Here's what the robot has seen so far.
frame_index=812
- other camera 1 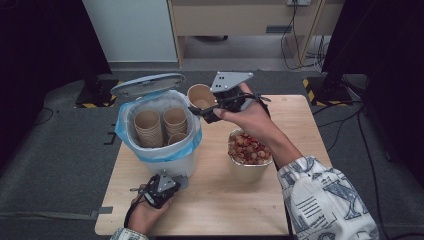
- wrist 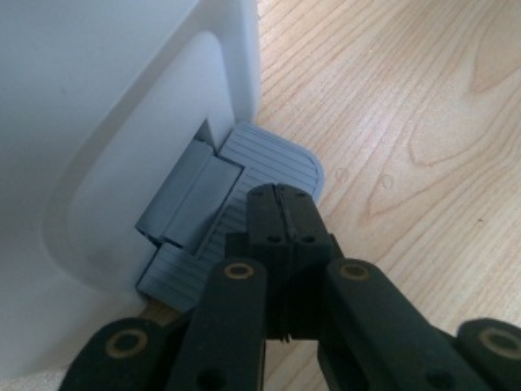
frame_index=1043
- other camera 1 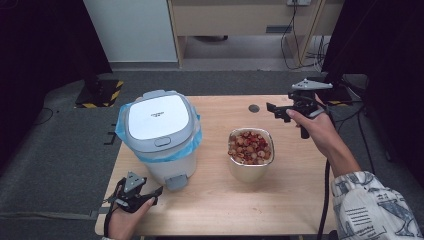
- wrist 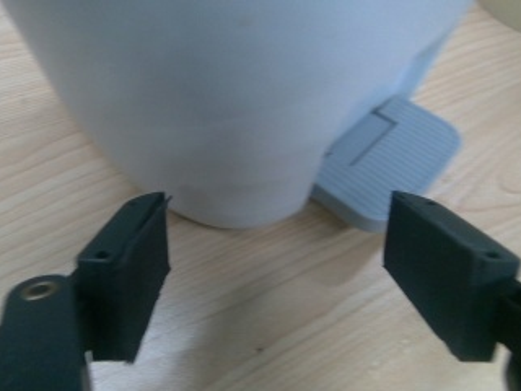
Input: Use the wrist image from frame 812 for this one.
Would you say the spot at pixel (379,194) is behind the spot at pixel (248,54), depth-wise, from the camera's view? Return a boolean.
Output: True
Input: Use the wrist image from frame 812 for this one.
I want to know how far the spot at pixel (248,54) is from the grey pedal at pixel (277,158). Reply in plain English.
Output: 0.035 m
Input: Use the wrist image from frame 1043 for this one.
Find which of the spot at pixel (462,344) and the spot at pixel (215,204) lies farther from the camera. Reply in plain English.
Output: I'd go with the spot at pixel (215,204).
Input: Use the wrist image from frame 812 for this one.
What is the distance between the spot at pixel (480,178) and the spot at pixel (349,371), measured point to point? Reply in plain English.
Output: Just about 0.095 m.
